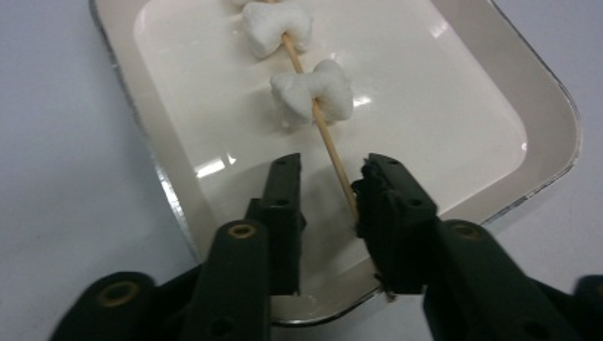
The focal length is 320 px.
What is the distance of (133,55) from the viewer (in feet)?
0.393

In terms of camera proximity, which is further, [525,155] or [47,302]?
[525,155]

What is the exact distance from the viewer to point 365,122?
128 millimetres

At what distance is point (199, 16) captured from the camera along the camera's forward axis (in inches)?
5.29

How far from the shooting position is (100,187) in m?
0.108

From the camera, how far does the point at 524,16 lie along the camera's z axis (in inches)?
6.47

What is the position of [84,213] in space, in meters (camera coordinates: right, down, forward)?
(-0.072, 0.014, 0.105)

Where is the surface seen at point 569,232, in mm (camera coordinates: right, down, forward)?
(108, 25, 127)

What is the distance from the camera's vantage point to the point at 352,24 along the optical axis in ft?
0.475

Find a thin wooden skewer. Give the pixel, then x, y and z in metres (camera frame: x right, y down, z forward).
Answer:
(327, 137), at (0.008, -0.011, 0.103)

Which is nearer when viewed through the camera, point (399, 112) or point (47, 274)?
point (47, 274)

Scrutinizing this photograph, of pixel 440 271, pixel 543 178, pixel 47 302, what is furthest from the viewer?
pixel 543 178

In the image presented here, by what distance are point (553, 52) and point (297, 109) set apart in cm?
15.0

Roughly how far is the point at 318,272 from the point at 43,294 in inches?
3.32

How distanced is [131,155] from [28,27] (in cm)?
7.0

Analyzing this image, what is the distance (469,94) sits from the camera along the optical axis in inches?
5.51

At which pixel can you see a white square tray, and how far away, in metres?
(552, 105), 0.126 metres

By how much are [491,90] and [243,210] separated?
0.396 feet

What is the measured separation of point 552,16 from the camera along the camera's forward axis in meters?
0.168
